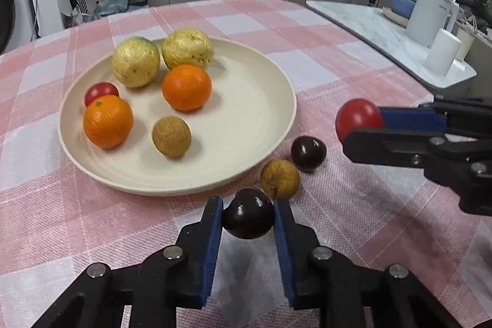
Operator: If the small brown fruit at (x=172, y=136) were pushed to the dark plum, would it move closer to the viewer or farther from the viewer?
Robot: closer
Operator: Horizontally speaking, does the small brown fruit at (x=172, y=136) need to move left or right to be in the middle of the image?
Robot: right
Operator: Horizontally in the photo, is the path from the dark plum to the small red tomato at (x=101, y=92) to the right or to the left?
Robot: left
Operator: Would a person carrying the brownish round fruit at (x=279, y=179) over to the small red tomato at (x=101, y=92) have to move it toward the right or the left side of the photo?
Robot: left
Operator: With the gripper fingers opening to 6 cm, is the small brown fruit at (x=172, y=136) too wide to fit between them?
Robot: no
Operator: In the frame, which way do you look from the dark plum to find the small brown fruit at (x=172, y=136): down or up?
Robot: up
